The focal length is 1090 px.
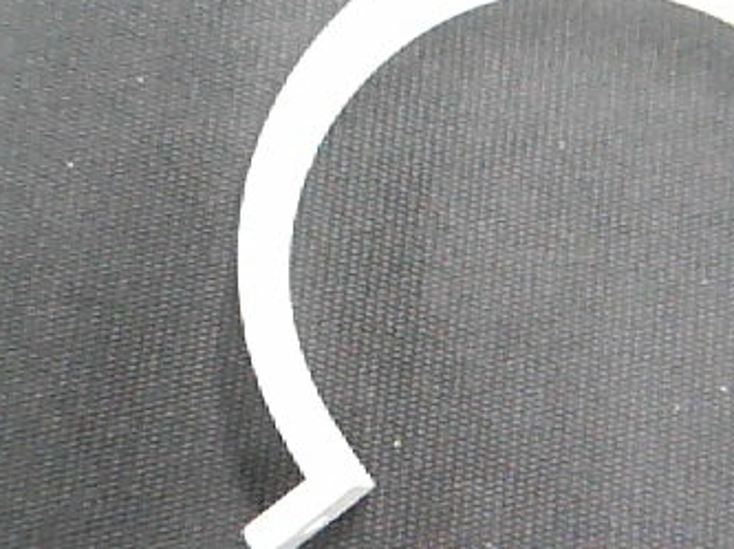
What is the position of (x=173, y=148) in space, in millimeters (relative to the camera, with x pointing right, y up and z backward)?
(-46, 30, -266)

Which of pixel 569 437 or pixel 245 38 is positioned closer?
pixel 569 437

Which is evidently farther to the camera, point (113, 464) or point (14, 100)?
point (14, 100)

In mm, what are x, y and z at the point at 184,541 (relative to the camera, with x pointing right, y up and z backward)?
(-41, -60, -245)

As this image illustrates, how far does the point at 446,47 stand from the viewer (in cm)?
27.3

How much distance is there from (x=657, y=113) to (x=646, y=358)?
2.43 inches

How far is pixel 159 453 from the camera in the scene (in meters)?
0.250

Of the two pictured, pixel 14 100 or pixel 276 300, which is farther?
pixel 14 100

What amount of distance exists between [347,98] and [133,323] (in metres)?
0.073

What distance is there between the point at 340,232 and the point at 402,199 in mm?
17

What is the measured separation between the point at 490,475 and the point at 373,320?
0.045 metres

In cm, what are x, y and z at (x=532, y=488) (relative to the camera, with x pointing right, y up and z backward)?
(3.8, -4.9, -24.8)

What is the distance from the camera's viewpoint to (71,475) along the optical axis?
0.817 feet

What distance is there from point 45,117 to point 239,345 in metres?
0.072

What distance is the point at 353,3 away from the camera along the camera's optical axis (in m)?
0.258

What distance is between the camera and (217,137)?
26.7 cm

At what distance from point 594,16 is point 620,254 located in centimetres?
6.2

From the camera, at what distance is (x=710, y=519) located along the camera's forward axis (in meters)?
0.246

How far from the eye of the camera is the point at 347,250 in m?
0.262

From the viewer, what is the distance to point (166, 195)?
264mm

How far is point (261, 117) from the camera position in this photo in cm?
26.9
